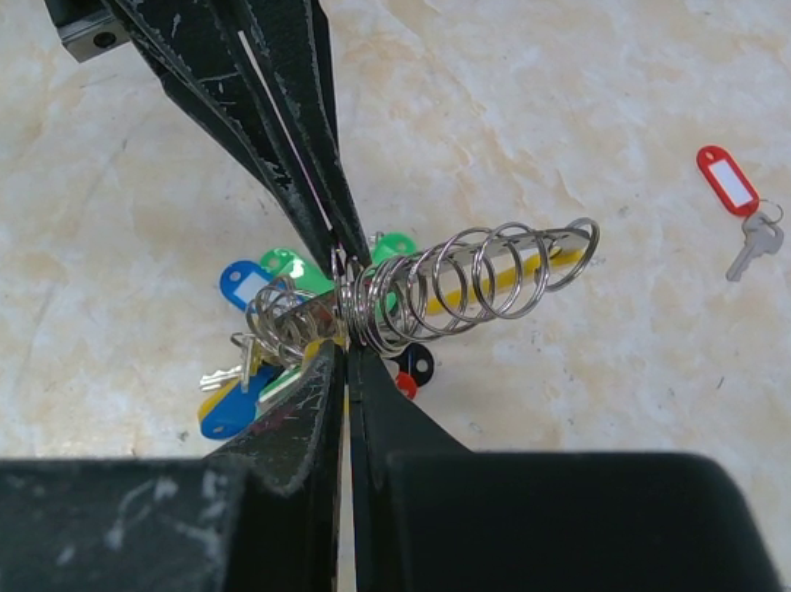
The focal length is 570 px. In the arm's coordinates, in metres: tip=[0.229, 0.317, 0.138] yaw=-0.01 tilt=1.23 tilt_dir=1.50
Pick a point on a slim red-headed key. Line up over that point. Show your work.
Slim red-headed key: pixel (718, 166)
Spot straight below the gripper: (308, 413)
Offset right in the image ≈ 0.242 m
Offset up in the image ≈ 0.149 m
Image right, in the arm's axes = (cos(yaw), sin(yaw)) = (cos(-0.01), sin(-0.01)) = (1.000, -0.010)
Image up, in the arm's axes = (-sin(yaw), cos(yaw)) = (0.010, 1.000)
Move = offset right · image right + offset up · image up = 0.242 · (1.000, -0.010) + 0.149 · (0.010, 1.000) = (0.243, 0.147) m
Target = tip + move = (0.229, 0.317) + (0.243, 0.147) = (0.472, 0.464) m
Length of the move = √(0.243² + 0.147²) = 0.284 m
Lined up before moving (within 0.02 m)? 0.284 ≥ 0.02, so no
